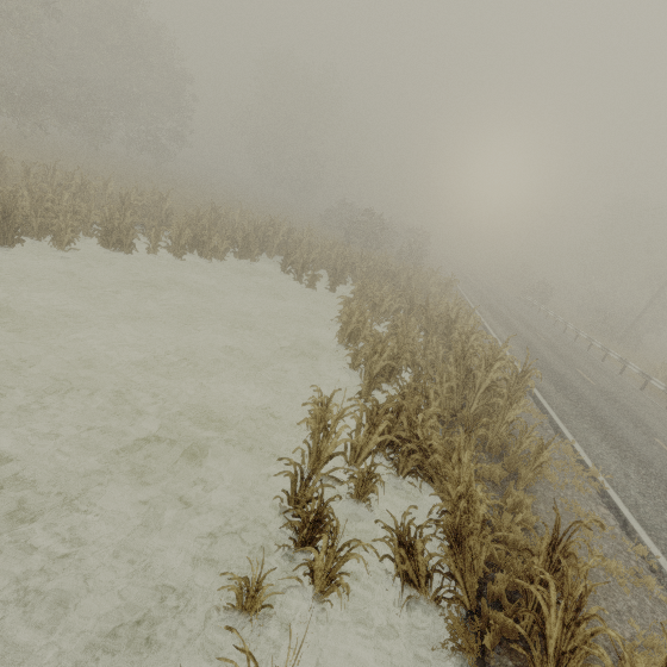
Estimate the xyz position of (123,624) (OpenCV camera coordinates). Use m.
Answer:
(-2.21, 3.07, 4.06)

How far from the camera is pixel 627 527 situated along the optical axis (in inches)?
277

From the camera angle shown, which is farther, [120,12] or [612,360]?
[120,12]

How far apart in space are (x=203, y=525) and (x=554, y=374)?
47.5ft

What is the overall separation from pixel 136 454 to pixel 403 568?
4425mm

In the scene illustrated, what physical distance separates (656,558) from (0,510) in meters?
9.88

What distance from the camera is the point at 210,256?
15.8 m

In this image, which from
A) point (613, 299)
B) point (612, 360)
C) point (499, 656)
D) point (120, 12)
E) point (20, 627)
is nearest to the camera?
point (20, 627)

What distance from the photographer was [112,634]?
3.96 meters

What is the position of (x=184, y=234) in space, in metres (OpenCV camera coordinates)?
(-5.57, -3.73, 14.48)

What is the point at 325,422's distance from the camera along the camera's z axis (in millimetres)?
5991

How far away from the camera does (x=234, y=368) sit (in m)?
9.66

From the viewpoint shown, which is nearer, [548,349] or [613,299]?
[548,349]

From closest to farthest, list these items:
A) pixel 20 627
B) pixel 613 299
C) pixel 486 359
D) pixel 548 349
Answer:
pixel 20 627, pixel 486 359, pixel 548 349, pixel 613 299

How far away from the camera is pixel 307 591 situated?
4540 millimetres

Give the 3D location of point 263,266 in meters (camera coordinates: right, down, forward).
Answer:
(-3.43, -3.34, 19.04)

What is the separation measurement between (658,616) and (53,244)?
1608 cm

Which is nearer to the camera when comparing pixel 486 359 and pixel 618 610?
pixel 618 610

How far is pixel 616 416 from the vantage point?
41.0 ft

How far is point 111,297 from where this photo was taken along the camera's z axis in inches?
441

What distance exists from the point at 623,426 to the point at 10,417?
50.4ft

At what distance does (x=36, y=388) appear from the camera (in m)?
6.88
